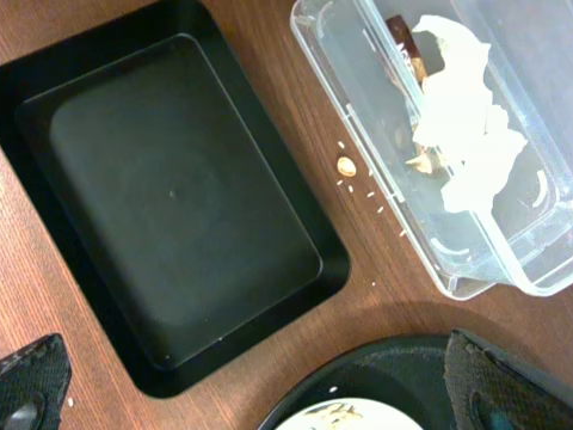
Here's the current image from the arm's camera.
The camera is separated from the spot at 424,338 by 36 cm.
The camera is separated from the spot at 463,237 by 38 cm.
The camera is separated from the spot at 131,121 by 32 cm.
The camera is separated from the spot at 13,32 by 31 cm.
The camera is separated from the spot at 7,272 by 29 cm.
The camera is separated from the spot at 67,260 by 27 cm.
